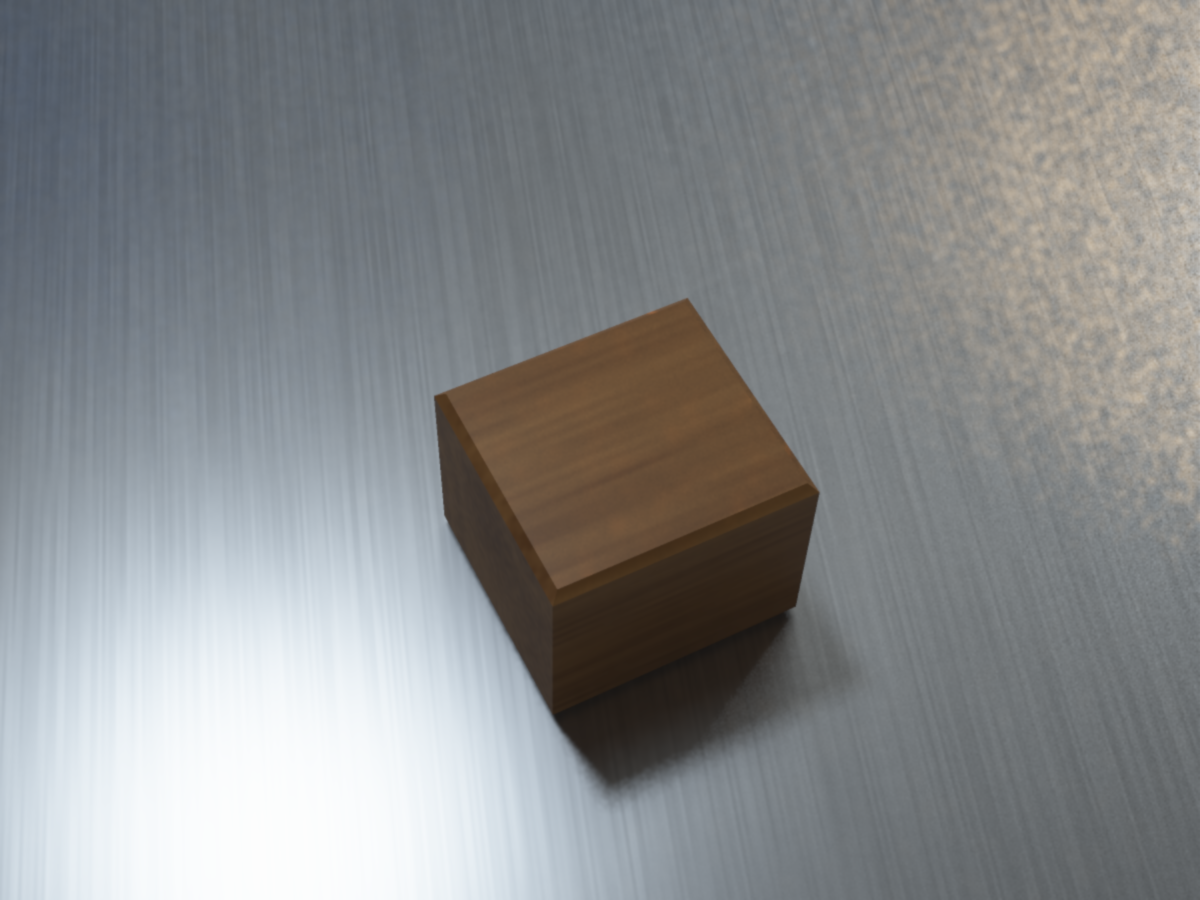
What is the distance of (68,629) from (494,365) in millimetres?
79

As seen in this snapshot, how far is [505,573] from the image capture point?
269 millimetres

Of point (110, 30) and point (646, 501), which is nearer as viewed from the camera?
point (646, 501)

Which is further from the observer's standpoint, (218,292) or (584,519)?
(218,292)

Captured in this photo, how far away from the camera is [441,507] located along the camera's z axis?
0.296 metres

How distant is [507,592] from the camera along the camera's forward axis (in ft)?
0.893

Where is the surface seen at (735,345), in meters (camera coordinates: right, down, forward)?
(0.022, -0.017, 0.316)

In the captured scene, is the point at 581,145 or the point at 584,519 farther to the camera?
the point at 581,145

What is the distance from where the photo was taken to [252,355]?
31.2 cm

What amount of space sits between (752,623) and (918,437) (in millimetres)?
46

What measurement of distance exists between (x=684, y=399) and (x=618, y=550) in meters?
0.027

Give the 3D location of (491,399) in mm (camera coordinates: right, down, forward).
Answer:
(-15, -7, 266)

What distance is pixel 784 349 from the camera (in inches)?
12.41

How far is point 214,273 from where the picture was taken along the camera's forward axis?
12.68 inches

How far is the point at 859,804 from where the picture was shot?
27.0cm

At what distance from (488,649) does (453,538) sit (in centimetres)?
2.0

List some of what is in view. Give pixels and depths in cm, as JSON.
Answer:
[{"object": "block", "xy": [623, 501], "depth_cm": 25.7}]

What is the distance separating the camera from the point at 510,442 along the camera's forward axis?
0.262m
